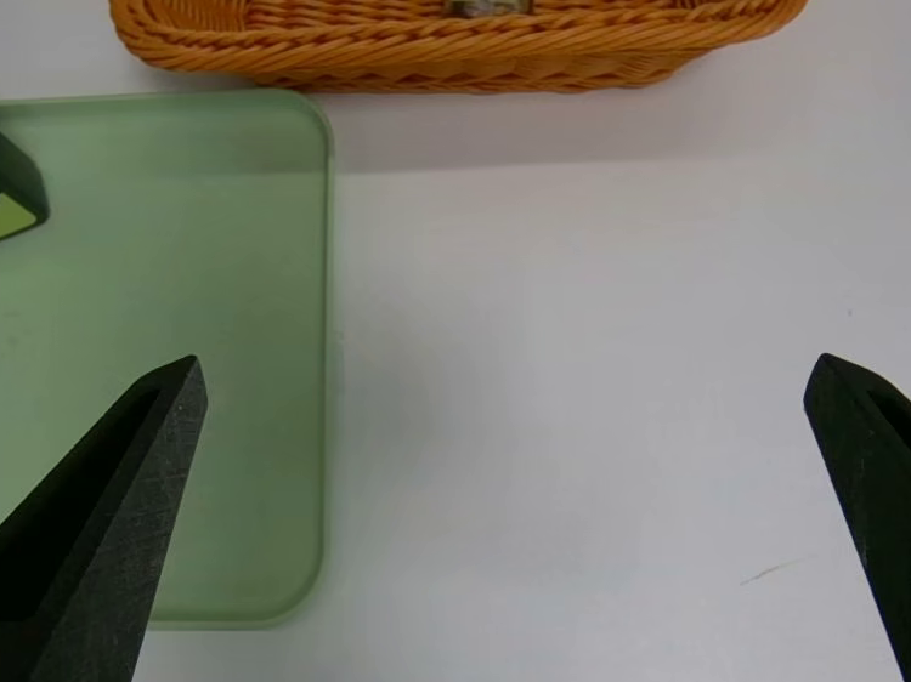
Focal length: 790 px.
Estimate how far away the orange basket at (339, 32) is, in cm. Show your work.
Real size: about 27.5 cm
Edge pixels: (118, 32), (773, 32)
Apparent size = 773 - 118 = 655 px
Distance = focal length * real size / apparent size = 790 * 27.5 / 655 = 33.2 cm
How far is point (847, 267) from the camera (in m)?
0.385
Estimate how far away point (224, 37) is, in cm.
33.0
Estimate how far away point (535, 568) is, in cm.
36.6
